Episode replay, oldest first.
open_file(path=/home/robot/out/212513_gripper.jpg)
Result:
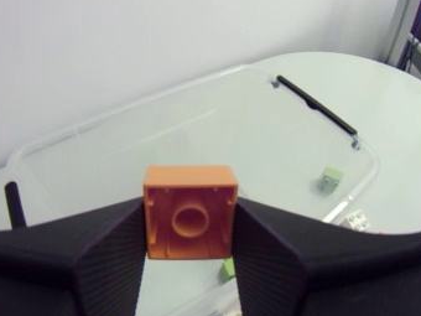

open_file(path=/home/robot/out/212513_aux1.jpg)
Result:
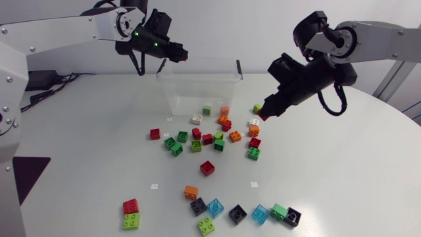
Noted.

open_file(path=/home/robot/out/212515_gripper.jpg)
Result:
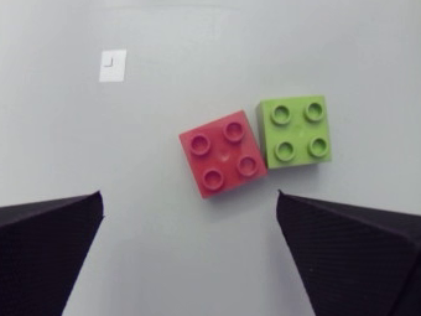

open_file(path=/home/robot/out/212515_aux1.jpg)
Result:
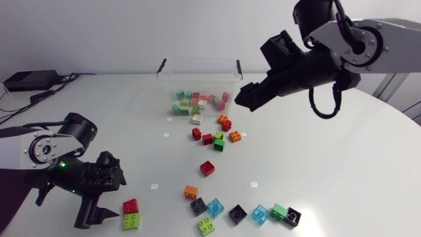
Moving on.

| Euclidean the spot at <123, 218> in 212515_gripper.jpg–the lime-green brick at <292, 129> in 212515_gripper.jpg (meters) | 0.098 |
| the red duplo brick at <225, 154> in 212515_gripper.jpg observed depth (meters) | 0.124 |
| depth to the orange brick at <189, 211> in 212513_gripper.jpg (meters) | 0.096 |
